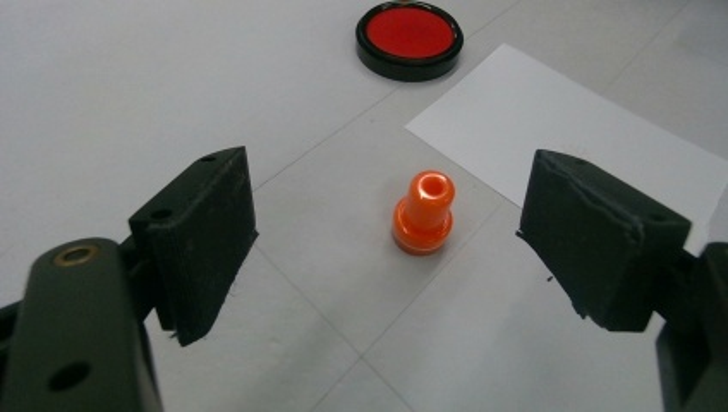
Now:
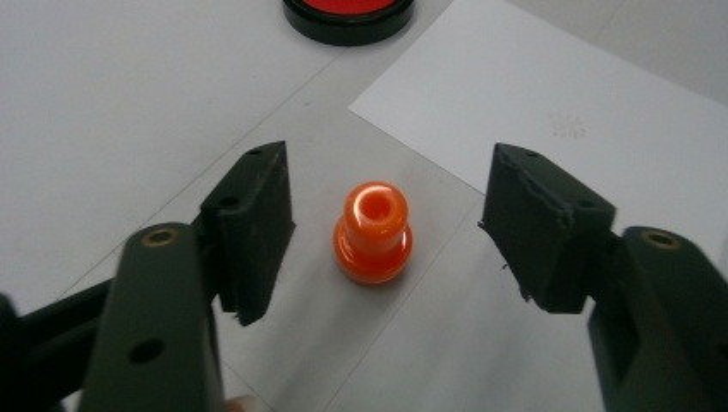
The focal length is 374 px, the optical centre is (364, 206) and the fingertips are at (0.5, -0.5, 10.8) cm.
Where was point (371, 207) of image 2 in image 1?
[430, 186]
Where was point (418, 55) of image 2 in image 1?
[460, 93]
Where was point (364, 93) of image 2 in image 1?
[417, 117]
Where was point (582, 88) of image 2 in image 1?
[592, 128]
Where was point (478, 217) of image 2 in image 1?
[513, 224]
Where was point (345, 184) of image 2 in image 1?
[401, 181]
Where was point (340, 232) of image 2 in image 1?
[400, 207]
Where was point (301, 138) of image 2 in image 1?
[367, 145]
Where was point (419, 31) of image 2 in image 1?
[462, 75]
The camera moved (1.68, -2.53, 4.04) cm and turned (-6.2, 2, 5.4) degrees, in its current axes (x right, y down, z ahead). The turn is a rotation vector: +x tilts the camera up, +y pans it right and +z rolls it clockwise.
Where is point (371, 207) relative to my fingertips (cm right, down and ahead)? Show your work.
Match in image 1: (430, 186)
Lens distortion: small
With the camera's turn undone = (430, 186) rotated by (6.2, -2, -5.4) degrees = (413, 140)
Parallax in y = 140 - 207 = -67 px
Pixels from centre = 140 - 206 = -66 px
Depth = (focal length * move down - pixels from centre * move ahead) / parallax = (374 * (-2.53) - (-66) * 4.04) / (-67) = (-946.22 - (-266.64)) / (-67) = -679.58 / (-67) = 10.1 cm
Right of the camera = (x - centre x) * depth / focal length = (371 - 364) * 10.1 / 374 = 0.2 cm
Down from the camera = (y - centre y) * depth / focal length = (207 - 206) * 10.1 / 374 = 0.0 cm
From the fingertips = (right, down, depth) - fingertips = (0.2, 0.0, 10.1) - (0.5, -0.5, 10.8) = (-0.3, 0.5, -0.7) cm
Between the fingers? yes
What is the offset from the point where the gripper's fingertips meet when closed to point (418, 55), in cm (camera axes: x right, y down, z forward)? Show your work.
Match in image 1: (460, 93)
Lens distortion: small
With the camera's turn undone = (460, 93) rotated by (6.2, -2, -5.4) degrees = (437, 40)
Parallax in x = 437 - 418 = 19 px
Pixels from centre = 437 - 364 = 73 px
Depth = (focal length * move right - pixels from centre * move ahead) / parallax = (374 * 1.68 - 73 * 4.04) / 19 = (628.32 - 294.92) / 19 = 333.4 / 19 = 17.5 cm
Right of the camera = (x - centre x) * depth / focal length = (418 - 364) * 17.5 / 374 = 2.5 cm
Down from the camera = (y - centre y) * depth / focal length = (55 - 206) * 17.5 / 374 = -7.1 cm
From the fingertips = (right, down, depth) - fingertips = (2.5, -7.1, 17.5) - (0.5, -0.5, 10.8) = (2.0, -6.6, 6.7) cm
Between the fingers? no
